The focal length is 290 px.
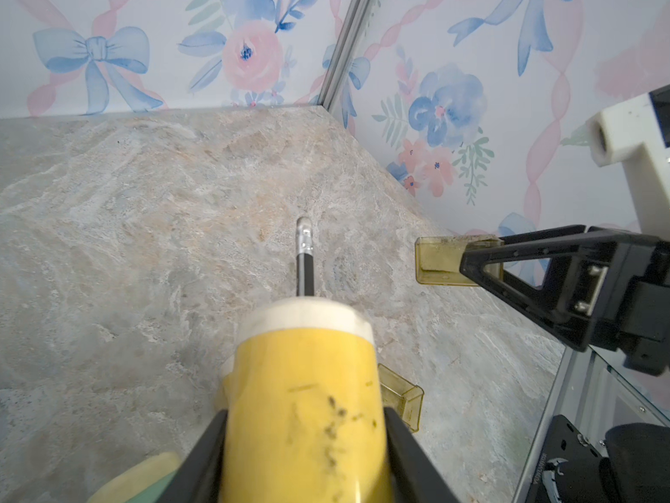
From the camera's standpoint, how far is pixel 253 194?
0.456 m

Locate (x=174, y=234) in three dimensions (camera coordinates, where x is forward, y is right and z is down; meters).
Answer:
(0.353, -0.209, -0.021)

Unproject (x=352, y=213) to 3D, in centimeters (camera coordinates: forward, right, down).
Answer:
(53.4, 2.9, -6.5)

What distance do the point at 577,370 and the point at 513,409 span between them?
0.626ft

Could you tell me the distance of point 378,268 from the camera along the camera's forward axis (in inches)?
18.81

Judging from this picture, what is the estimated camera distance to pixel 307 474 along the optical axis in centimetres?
6.3

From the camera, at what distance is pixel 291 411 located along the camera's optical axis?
0.070m

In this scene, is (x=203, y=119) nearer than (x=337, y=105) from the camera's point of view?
Yes

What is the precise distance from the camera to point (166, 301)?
11.88 inches

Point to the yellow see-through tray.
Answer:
(439, 261)

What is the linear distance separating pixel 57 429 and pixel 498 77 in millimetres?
736

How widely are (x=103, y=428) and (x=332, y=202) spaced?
1.389ft

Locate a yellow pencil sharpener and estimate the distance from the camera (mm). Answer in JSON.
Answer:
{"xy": [304, 396], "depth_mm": 71}

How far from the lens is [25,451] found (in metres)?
0.193

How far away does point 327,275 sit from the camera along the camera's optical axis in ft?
1.389

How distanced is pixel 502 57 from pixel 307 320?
626mm

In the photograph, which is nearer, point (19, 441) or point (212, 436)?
point (212, 436)

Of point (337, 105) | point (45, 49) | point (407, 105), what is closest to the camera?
point (45, 49)

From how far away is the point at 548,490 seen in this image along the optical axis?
358 mm

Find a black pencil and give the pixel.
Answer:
[304,261]
